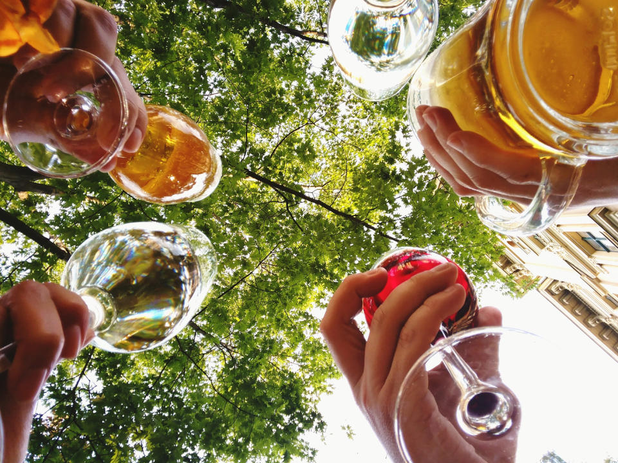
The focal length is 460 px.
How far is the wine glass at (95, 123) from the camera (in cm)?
26.5
